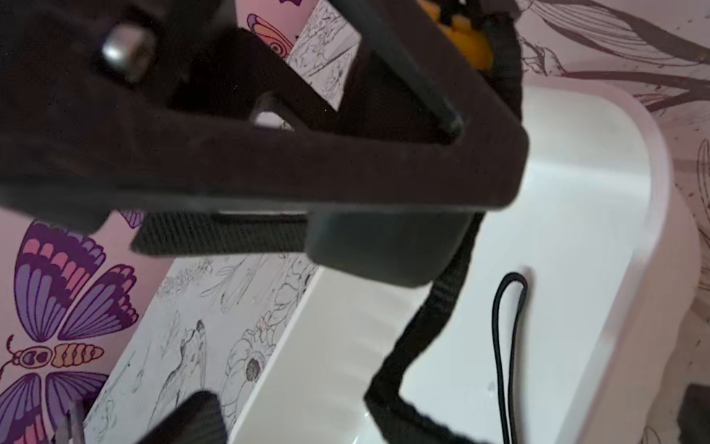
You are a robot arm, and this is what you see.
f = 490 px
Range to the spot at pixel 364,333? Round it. The spot at pixel 364,333 has a depth from the camera of 28 centimeters.
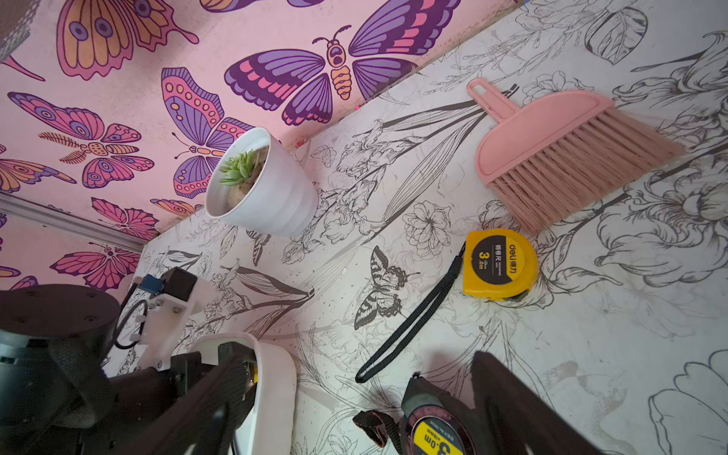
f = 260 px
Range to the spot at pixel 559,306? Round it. The spot at pixel 559,306 has a depth from the camera of 20 centimeters.
